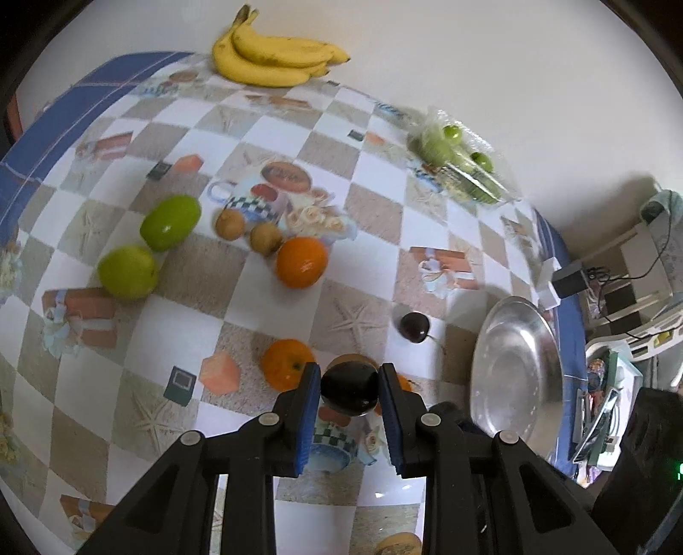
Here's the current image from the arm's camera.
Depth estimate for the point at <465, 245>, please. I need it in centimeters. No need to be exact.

31 cm

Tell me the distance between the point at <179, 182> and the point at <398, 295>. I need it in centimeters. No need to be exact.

24 cm

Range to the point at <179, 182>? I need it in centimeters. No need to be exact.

19 cm

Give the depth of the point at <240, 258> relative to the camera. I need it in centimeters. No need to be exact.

20 cm

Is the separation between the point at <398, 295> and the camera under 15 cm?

no

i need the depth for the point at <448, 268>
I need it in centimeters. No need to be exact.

28 cm

